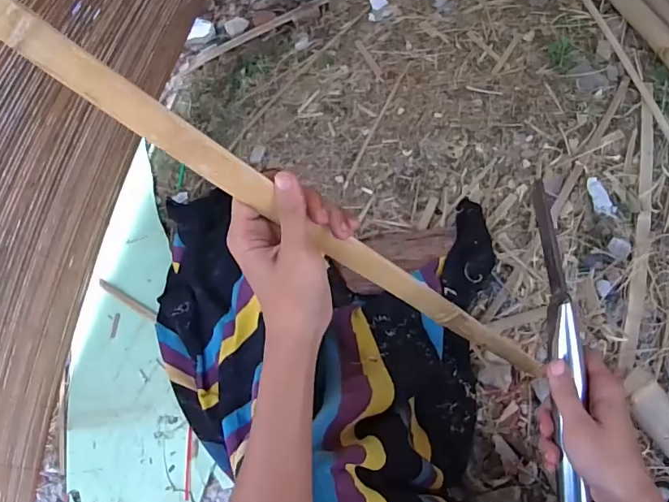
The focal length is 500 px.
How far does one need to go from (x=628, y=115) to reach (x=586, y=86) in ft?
0.412

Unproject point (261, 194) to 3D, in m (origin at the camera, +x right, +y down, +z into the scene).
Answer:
(-0.049, -0.038, 0.330)

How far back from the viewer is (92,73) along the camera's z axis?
24.0 cm

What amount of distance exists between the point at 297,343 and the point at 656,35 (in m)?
1.181

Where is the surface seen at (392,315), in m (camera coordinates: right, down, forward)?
(0.110, 0.123, 0.935)

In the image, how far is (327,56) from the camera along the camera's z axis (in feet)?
4.586

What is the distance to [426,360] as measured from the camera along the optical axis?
82.6cm

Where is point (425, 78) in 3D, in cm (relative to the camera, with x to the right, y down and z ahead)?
(23.4, -43.9, 120.8)

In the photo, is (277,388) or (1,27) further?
(277,388)

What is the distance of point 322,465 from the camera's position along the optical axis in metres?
0.399

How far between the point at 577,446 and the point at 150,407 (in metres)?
1.029

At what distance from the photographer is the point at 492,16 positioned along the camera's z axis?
123.4 centimetres

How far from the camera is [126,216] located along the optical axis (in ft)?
4.532

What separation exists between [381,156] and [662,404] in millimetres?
811

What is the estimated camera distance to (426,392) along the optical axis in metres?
0.807

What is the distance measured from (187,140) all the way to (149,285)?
41.37 inches

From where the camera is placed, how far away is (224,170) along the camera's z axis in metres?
0.312

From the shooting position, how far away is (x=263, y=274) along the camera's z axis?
334mm

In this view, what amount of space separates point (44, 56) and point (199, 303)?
0.938m
